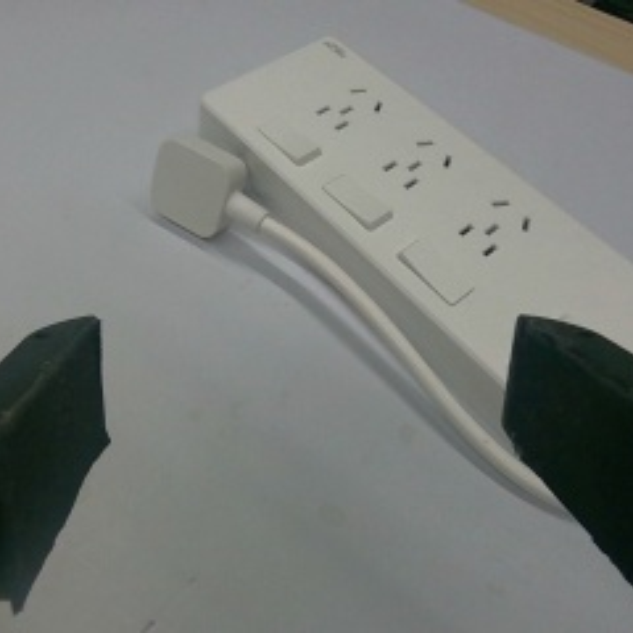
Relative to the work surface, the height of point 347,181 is 2.5 cm.
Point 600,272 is 2.5 cm above the work surface.
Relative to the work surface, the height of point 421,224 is 2.5 cm.
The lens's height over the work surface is 20.2 cm.
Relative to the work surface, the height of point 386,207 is 2.7 cm.
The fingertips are 10.2 cm off the work surface.
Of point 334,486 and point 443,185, point 443,185 is higher.
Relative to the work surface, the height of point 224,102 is 2.3 cm.
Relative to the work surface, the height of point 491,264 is 2.5 cm.
